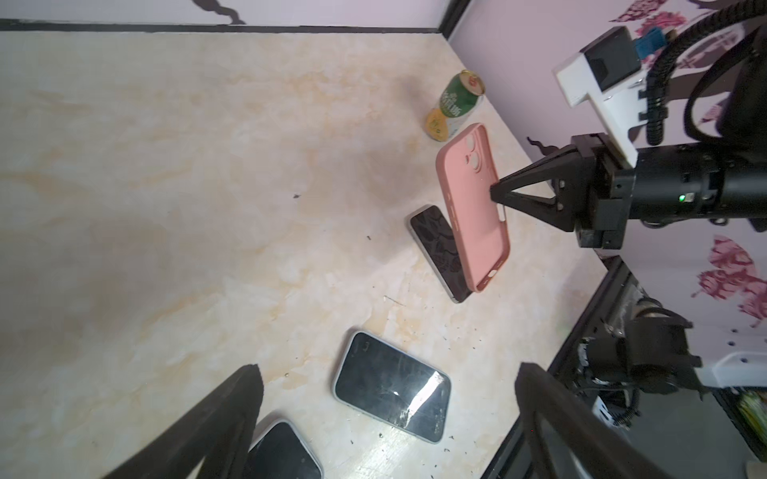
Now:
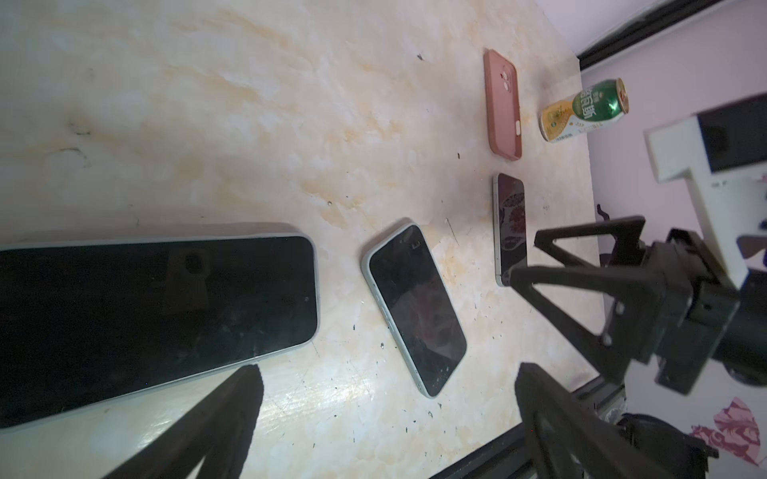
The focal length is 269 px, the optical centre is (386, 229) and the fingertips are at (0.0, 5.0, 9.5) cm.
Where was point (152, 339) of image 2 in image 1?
out of view
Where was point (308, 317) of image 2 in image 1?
[311, 471]
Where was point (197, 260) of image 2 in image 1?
out of view
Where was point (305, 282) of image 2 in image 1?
[296, 450]
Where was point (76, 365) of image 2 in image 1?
out of view
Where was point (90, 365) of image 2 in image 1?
out of view
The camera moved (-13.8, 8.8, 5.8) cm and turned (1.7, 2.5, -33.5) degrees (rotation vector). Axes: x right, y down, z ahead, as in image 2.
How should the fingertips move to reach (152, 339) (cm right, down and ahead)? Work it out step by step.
In image 1: out of view, so can't triangulate
Depth ≈ 13.9 cm
Right of the camera ≈ -12.2 cm
Down from the camera ≈ 5.3 cm
From the fingertips = (right, down, depth) − fingertips = (-12.2, 5.3, 13.9) − (0.0, 5.0, 9.5) = (-12.2, 0.3, 4.4) cm
Would closing now pinch that exact spot? no
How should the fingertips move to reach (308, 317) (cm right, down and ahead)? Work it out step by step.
In image 1: (311, 471)
Lens distortion: small, but non-square pixels can throw off triangulation
Depth ≈ 18.8 cm
Right of the camera ≈ -5.4 cm
Down from the camera ≈ 5.8 cm
From the fingertips = (right, down, depth) − fingertips = (-5.4, 5.8, 18.8) − (0.0, 5.0, 9.5) = (-5.4, 0.8, 9.3) cm
Would closing now pinch that exact spot? no
